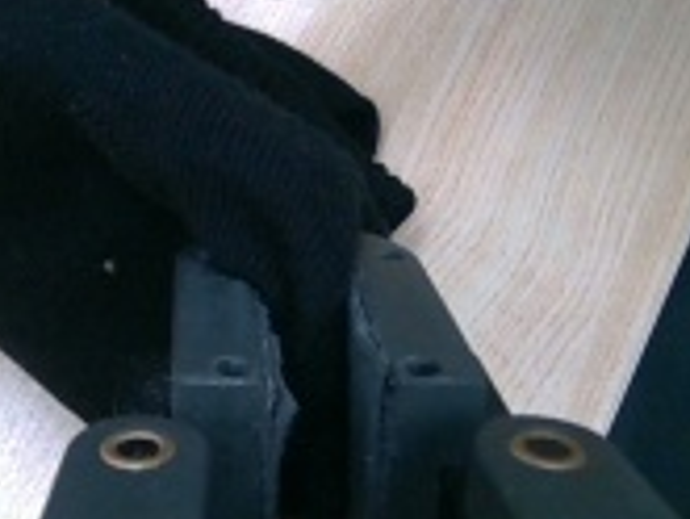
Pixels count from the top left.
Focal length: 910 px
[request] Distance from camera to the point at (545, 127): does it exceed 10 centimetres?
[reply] yep
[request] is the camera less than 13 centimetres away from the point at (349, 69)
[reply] nope
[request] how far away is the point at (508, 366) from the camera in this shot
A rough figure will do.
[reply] ~18 centimetres
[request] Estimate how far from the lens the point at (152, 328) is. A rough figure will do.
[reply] ~9 centimetres
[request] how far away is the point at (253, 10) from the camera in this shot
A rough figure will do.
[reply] ~19 centimetres
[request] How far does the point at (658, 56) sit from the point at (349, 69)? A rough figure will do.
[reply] ~7 centimetres
